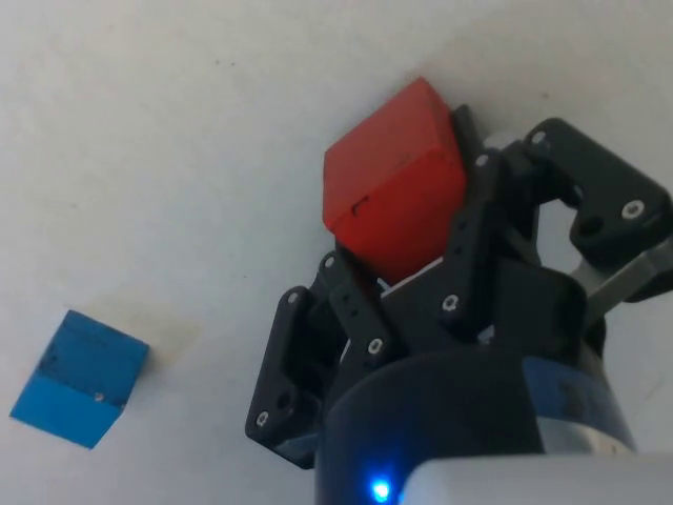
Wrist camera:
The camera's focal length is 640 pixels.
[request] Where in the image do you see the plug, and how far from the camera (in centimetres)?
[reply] can't see any plug
[request] Find the distance between the blue cube at (79, 378) and the camera. (Unit: centimetres)
[reply] roughly 34.7 cm
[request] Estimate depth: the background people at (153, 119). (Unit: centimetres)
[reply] not in this picture
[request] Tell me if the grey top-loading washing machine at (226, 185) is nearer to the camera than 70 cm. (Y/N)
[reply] not in view
